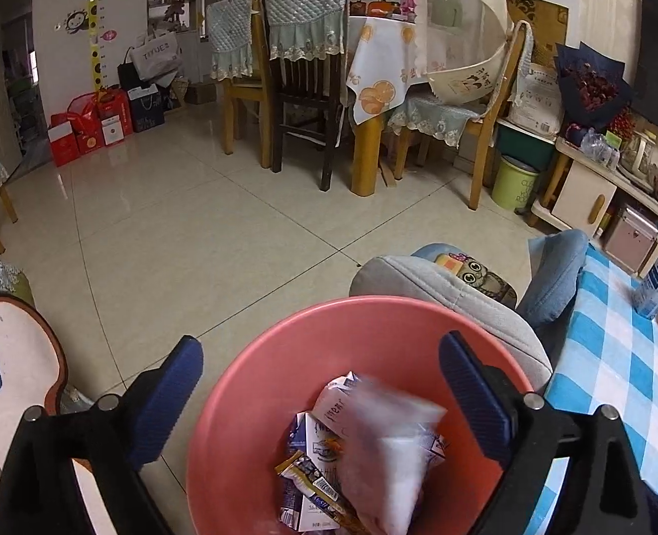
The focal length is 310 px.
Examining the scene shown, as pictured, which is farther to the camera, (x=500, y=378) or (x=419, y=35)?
(x=419, y=35)

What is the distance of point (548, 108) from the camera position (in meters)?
1.021

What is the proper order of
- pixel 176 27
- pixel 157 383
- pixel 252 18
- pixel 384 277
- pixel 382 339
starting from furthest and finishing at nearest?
pixel 176 27, pixel 252 18, pixel 384 277, pixel 382 339, pixel 157 383

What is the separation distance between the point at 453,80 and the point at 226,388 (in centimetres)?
120.6

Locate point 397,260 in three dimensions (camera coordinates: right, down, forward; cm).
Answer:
(7.4, -0.8, 32.9)

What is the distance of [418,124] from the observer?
123.0 centimetres

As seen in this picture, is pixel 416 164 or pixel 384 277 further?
pixel 416 164

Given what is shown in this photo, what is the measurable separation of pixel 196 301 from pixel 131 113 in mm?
2211

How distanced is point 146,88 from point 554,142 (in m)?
2.965

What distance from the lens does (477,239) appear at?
1.172 m

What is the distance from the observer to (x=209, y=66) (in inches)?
98.39

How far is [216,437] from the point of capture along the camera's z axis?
15.3 centimetres

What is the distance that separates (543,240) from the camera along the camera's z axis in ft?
1.604

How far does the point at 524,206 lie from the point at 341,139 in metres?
0.970

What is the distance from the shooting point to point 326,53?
34.47 inches

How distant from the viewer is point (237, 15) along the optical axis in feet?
3.233

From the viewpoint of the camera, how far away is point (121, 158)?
1.690 metres

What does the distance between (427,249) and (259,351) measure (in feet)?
1.802

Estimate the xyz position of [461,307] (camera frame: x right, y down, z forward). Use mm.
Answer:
(130, 40, 280)

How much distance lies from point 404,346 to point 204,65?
3.330 metres

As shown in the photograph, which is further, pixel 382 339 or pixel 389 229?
pixel 389 229

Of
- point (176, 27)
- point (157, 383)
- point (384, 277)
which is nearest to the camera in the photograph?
point (157, 383)

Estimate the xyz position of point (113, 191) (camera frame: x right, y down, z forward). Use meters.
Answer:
(-1.162, -0.399, 1.334)
